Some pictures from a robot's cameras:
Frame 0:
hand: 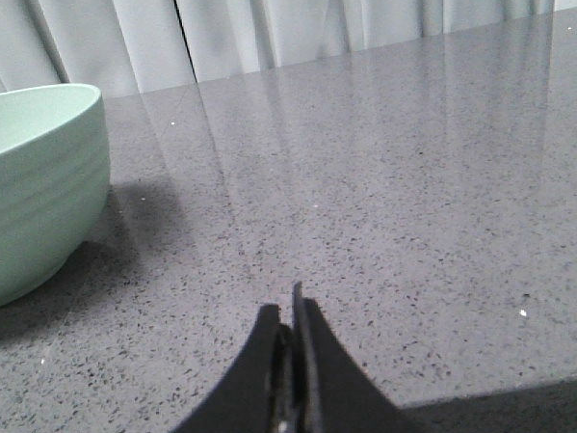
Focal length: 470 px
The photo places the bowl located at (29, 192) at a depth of 23.2 cm.
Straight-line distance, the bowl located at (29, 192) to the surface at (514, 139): 32.9 cm.
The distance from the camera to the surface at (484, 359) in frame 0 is 19.4 cm.
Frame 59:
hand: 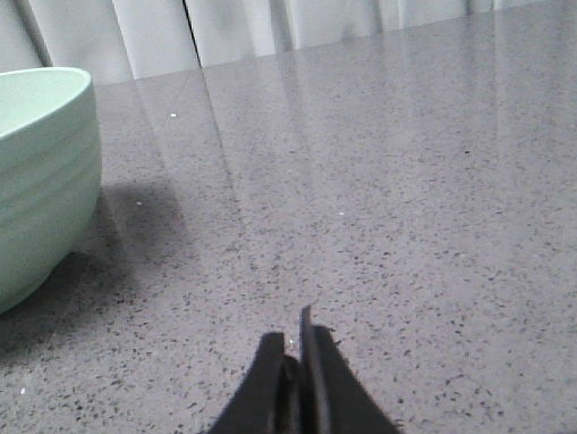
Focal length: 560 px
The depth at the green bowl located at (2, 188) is 23.2 cm.
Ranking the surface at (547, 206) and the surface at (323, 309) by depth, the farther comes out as the surface at (547, 206).
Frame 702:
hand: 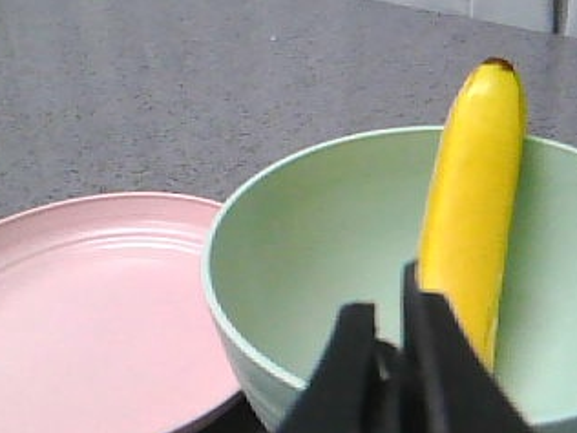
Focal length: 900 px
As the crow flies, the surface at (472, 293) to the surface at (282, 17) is 52.6 cm.
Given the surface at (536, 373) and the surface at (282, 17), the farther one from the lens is the surface at (282, 17).
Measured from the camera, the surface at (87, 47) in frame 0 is 70.8 cm away.
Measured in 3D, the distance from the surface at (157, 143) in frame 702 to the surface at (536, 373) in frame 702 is 33.6 cm.
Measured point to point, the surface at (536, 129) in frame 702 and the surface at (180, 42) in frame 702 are 33.5 cm apart.
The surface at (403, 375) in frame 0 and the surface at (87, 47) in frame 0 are 69.7 cm apart.
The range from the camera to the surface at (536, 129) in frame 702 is 64.1 cm.
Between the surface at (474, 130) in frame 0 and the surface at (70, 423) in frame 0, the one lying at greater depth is the surface at (474, 130) in frame 0.
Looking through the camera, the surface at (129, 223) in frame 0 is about 35.2 cm away.
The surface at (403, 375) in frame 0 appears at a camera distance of 19.4 cm.
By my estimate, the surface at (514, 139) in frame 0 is 36.5 cm from the camera.
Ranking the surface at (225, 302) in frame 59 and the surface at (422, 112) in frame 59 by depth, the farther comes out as the surface at (422, 112) in frame 59.
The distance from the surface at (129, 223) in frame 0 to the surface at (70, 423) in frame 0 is 17.4 cm.
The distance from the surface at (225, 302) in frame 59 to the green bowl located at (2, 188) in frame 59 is 11.0 cm.
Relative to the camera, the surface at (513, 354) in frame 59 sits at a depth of 21.0 cm.
